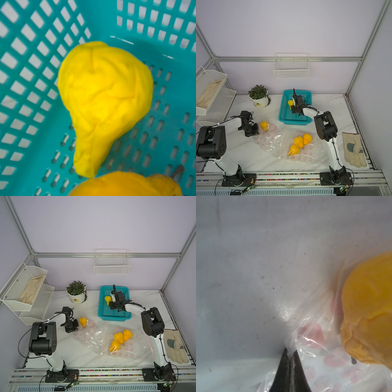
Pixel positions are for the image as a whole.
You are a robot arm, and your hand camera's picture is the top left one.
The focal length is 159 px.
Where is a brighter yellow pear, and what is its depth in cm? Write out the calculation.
Pixel: (103, 95)
Endpoints: (58, 75), (126, 132)
Size in the image = sqrt((126 - 58)^2 + (132 - 75)^2) = 89 px
Real size: about 5.4 cm
Depth = focal length * real size / size in the image = 159 * 5.4 / 89 = 9.6 cm
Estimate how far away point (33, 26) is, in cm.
10.5
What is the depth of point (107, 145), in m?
0.10
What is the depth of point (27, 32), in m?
0.10
